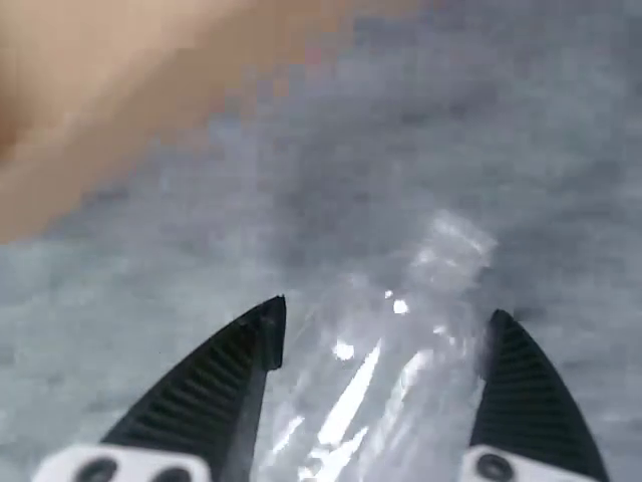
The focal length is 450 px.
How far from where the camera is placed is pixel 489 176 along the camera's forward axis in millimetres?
115

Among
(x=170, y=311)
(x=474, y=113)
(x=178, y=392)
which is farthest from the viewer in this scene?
(x=170, y=311)

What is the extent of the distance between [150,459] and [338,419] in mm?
67

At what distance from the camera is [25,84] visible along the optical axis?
13.6cm

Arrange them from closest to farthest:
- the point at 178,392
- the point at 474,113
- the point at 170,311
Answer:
the point at 178,392, the point at 474,113, the point at 170,311

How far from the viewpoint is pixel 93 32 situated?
129 mm

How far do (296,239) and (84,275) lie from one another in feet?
0.228

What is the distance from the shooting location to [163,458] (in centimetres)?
7.3

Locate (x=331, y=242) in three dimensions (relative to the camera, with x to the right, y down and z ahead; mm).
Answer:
(0, 0, 126)

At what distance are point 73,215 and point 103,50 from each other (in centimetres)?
5.0

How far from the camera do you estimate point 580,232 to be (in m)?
0.113

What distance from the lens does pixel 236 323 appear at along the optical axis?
112 millimetres

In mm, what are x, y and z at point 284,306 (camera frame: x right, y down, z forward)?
(-13, 19, 129)

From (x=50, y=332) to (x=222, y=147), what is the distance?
86 mm

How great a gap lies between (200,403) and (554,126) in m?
0.101

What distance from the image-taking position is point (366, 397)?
125 millimetres

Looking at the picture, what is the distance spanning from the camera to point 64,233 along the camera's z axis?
0.464 ft

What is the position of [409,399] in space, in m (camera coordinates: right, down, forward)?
(0.021, 0.042, 0.122)

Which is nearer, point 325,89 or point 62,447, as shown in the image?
point 325,89

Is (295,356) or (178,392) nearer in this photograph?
(178,392)

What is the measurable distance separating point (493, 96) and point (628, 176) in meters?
0.037

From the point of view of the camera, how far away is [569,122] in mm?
109

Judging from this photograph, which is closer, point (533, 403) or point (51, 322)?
point (533, 403)
